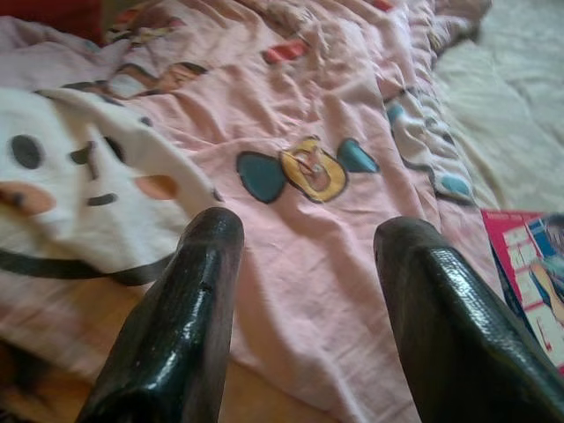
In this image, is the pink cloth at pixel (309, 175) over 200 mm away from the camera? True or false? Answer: True
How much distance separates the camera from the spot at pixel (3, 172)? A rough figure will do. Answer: 19 cm from the camera.
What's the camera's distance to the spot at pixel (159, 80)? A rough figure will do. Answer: About 40 cm from the camera.
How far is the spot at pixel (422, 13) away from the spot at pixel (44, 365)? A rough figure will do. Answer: It comes to 69 cm.
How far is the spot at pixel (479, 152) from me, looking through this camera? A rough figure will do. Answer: I'd say 44 cm.
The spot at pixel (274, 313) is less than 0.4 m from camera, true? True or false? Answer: True
